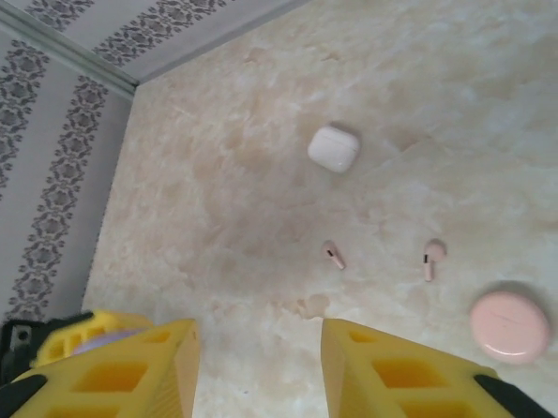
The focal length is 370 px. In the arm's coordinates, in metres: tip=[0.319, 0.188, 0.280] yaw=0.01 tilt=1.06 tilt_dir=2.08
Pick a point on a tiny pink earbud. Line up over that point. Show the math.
Tiny pink earbud: at (436, 253)
Going straight down, the gripper lands at: (481, 351)
Offset right in the picture: about -0.019 m
Offset up in the picture: about 0.080 m
Picture right, in the arm's axes = (cos(yaw), sin(yaw)) = (cos(0.01), sin(0.01)) = (1.000, 0.010)
Picture up, in the arm's axes = (-sin(yaw), cos(yaw)) = (-0.010, 1.000)
Move = offset right * picture right + offset up * picture up = -0.019 * (1.000, 0.010) + 0.080 * (-0.010, 1.000) = (-0.020, 0.080) m
New position = tip + move = (0.319, 0.188) + (-0.020, 0.080) = (0.299, 0.268) m
Length of the move = sqrt((-0.020)^2 + 0.080^2) = 0.082 m
Lined up to begin with (within 0.02 m)? 0.082 >= 0.02, so no
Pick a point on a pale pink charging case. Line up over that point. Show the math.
Pale pink charging case: at (511, 328)
Going straight down, the gripper lands at: (481, 351)
Offset right in the picture: about 0.023 m
Offset up in the picture: about 0.015 m
Picture right, in the arm's axes = (cos(yaw), sin(yaw)) = (cos(0.01), sin(0.01)) = (1.000, 0.010)
Picture up, in the arm's axes = (-sin(yaw), cos(yaw)) = (-0.010, 1.000)
Move = offset right * picture right + offset up * picture up = 0.023 * (1.000, 0.010) + 0.015 * (-0.010, 1.000) = (0.023, 0.015) m
New position = tip + move = (0.319, 0.188) + (0.023, 0.015) = (0.342, 0.203) m
Length of the move = sqrt(0.023^2 + 0.015^2) = 0.027 m
Lined up to begin with (within 0.02 m)? 0.027 >= 0.02, so no
